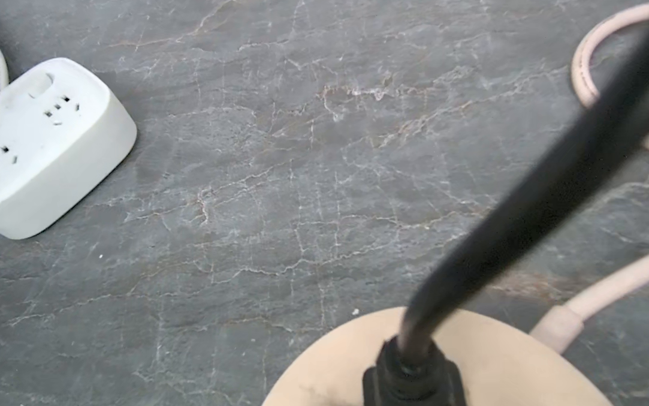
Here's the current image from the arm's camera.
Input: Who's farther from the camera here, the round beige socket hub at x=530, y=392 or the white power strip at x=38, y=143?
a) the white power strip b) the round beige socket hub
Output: a
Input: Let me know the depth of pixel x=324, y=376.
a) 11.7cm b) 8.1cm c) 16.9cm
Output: a
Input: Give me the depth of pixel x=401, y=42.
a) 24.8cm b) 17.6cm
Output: a
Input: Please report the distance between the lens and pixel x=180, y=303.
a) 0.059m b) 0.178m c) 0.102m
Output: b
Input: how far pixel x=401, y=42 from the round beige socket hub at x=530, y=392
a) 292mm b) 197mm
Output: b
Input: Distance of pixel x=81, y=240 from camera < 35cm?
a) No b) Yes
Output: b
